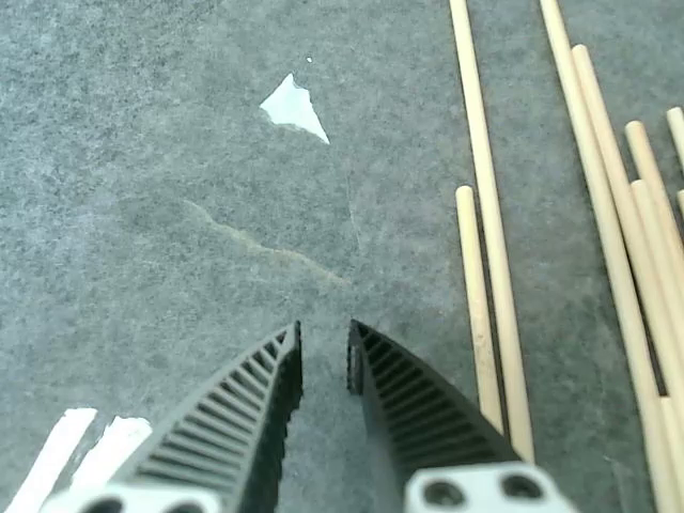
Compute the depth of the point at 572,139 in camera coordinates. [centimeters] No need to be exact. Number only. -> 17
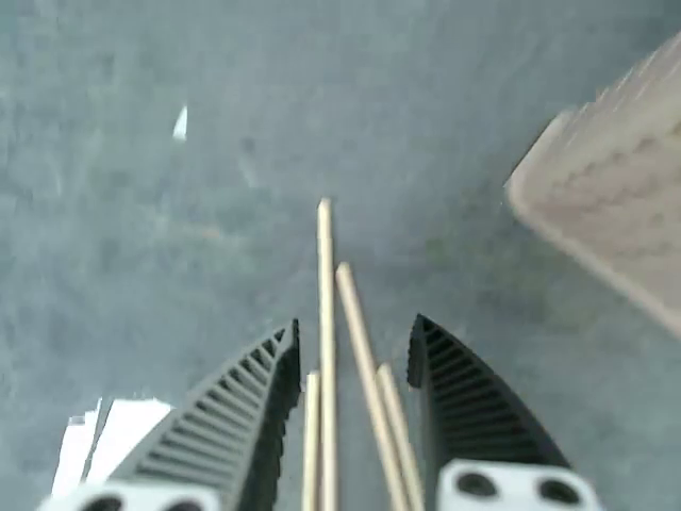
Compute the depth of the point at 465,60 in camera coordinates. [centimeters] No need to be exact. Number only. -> 27
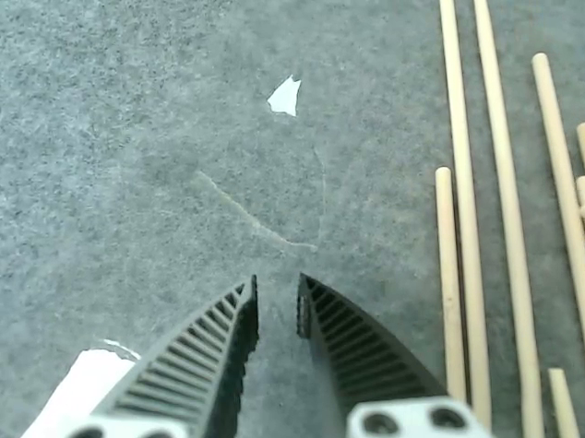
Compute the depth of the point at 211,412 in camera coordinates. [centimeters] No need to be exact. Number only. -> 8
